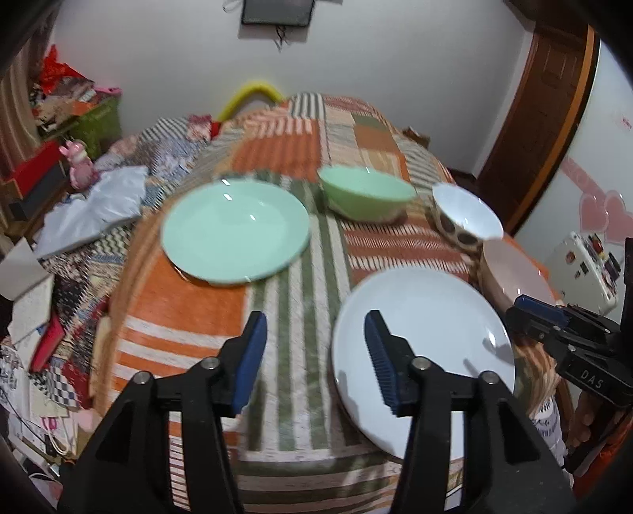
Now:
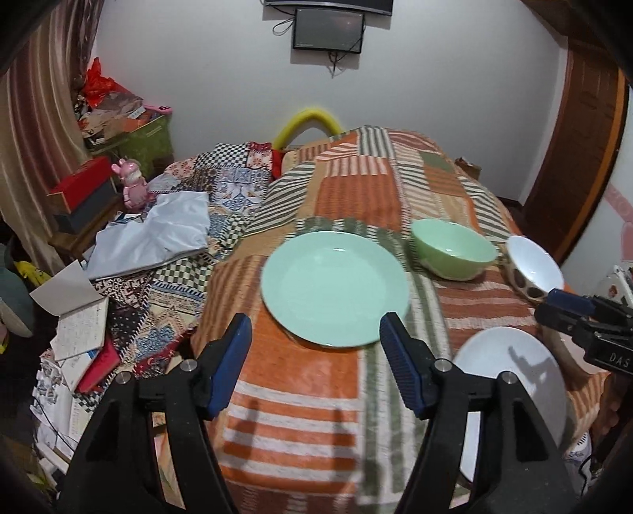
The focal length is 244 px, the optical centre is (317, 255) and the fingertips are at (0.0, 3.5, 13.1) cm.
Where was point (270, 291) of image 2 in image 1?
[170, 237]
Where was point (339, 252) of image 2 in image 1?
[242, 199]
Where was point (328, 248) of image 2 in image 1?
[232, 196]
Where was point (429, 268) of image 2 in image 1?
[338, 211]
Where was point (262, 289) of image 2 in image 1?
[163, 235]
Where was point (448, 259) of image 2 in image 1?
[358, 200]
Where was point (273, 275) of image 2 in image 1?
[175, 223]
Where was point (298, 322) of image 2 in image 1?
[190, 262]
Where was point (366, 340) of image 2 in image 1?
[255, 275]
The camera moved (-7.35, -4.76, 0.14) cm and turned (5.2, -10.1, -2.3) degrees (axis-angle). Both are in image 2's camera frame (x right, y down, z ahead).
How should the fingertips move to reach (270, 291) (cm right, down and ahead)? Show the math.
In image 1: (170, 237)
Lens distortion: too large to triangulate
Depth ~ 27.9 cm
Right of the camera = (x - centre x) * depth / focal length = (270 - 317) * 27.9 / 244 = -5.4 cm
Down from the camera = (y - centre y) * depth / focal length = (291 - 255) * 27.9 / 244 = 4.1 cm
From the fingertips = (right, down, depth) - fingertips = (-5.4, 4.1, 27.9) - (0.0, 3.5, 13.1) = (-5.4, 0.6, 14.8) cm
Is that point where the fingertips would close? no
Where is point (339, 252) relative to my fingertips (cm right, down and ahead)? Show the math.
In image 1: (242, 199)
Lens distortion: too large to triangulate
Depth ~ 35.0 cm
Right of the camera = (x - centre x) * depth / focal length = (339 - 317) * 35.0 / 244 = 3.2 cm
Down from the camera = (y - centre y) * depth / focal length = (252 - 255) * 35.0 / 244 = -0.4 cm
From the fingertips = (right, down, depth) - fingertips = (3.2, -0.4, 35.0) - (0.0, 3.5, 13.1) = (3.2, -3.9, 21.9) cm
Is that point where the fingertips would close? no
